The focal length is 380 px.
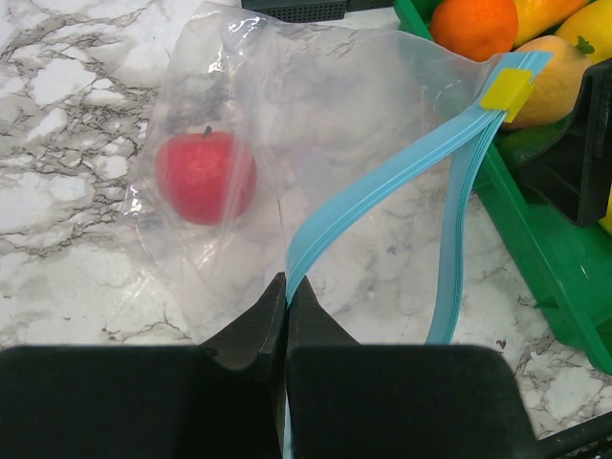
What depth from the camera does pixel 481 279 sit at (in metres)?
0.357

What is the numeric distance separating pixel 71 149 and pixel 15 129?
0.053 m

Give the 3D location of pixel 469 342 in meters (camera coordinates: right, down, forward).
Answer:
(0.151, 0.102, 0.349)

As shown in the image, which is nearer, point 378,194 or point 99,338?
point 378,194

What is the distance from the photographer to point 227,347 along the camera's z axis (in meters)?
0.077

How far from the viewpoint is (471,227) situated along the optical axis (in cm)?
36.2

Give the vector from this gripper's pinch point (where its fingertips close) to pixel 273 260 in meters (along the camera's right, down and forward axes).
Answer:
(-0.025, 0.005, 0.194)

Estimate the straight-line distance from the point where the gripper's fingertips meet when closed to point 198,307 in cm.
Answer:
21.1

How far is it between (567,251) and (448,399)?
1.351 ft

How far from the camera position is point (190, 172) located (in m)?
0.276

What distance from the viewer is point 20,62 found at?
34.5cm

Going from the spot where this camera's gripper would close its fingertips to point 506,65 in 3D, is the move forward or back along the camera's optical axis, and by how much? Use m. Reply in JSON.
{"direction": "back", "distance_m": 0.028}

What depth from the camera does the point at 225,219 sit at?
0.316 m

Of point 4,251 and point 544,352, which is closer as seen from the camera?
point 4,251

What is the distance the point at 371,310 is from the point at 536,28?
0.309 meters

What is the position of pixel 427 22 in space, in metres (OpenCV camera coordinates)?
(0.116, -0.206, 0.362)

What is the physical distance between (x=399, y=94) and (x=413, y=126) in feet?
0.118

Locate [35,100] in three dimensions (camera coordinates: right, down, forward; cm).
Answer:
(-25.3, -12.3, 34.2)

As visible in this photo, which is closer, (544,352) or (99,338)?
(99,338)

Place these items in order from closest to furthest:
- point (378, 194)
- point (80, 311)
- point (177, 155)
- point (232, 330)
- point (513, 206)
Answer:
point (232, 330) < point (378, 194) < point (177, 155) < point (513, 206) < point (80, 311)

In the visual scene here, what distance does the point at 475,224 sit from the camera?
36.2 centimetres

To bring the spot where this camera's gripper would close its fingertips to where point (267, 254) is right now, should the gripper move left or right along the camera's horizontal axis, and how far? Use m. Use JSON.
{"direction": "left", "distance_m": 0.032}

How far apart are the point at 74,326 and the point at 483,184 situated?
384 millimetres

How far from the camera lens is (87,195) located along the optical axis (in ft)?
1.103

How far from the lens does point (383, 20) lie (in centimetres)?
38.0

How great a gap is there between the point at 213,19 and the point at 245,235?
21.7cm

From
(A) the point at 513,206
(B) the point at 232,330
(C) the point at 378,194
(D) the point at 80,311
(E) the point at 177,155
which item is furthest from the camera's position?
(D) the point at 80,311
